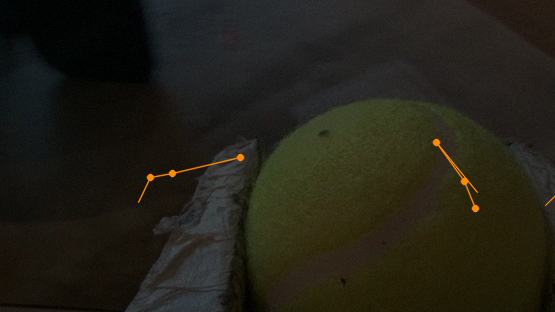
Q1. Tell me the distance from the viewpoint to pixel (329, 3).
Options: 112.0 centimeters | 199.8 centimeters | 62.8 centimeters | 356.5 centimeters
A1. 112.0 centimeters

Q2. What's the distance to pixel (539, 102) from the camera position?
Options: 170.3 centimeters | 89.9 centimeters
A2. 89.9 centimeters

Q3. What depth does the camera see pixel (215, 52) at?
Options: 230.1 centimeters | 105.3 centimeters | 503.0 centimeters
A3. 105.3 centimeters

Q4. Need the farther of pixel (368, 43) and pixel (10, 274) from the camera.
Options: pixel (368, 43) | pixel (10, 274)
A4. pixel (368, 43)

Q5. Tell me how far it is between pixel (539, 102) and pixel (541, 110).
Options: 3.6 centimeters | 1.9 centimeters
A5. 1.9 centimeters

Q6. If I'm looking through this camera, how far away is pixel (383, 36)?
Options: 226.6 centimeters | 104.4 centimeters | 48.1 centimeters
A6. 104.4 centimeters

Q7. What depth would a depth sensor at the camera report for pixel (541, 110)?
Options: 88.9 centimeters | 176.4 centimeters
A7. 88.9 centimeters

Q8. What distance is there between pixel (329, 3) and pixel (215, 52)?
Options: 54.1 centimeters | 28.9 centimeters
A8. 28.9 centimeters

